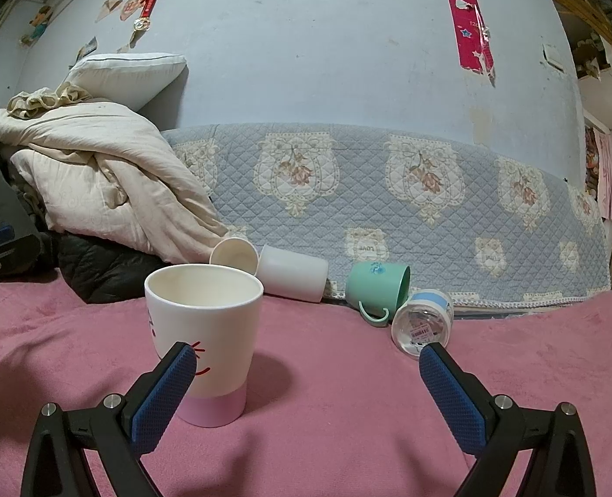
<question>Can you tell me whether the white mug at (235, 256) or the dark jacket at (104, 269) is closer to the camera? Return JSON.</question>
<answer>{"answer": "dark jacket"}</answer>
<question>Tell me which of the quilted blue backrest at (396, 182) and the green mug at (379, 289) sits nearer to the lens. Return JSON.</question>
<answer>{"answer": "green mug"}</answer>
<question>What's the distance from my viewpoint to the surface at (357, 169)? Report lengths in cm. Return JSON.</question>
<answer>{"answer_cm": 56.3}</answer>
<question>How distant is the quilted blue backrest at (396, 182) from the dark jacket at (104, 269)? Report lengths in cm. Return JSON.</question>
<answer>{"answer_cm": 57.0}</answer>
<question>How long would a straight line from the white mug at (235, 256) to the surface at (357, 169) be? Report lengths in cm. Return JSON.</question>
<answer>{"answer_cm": 32.3}</answer>
<question>Checking: how far is the green mug at (379, 289) from the white tumbler at (294, 278)? Report lengths in cm. Return JSON.</question>
<answer>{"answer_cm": 13.1}</answer>
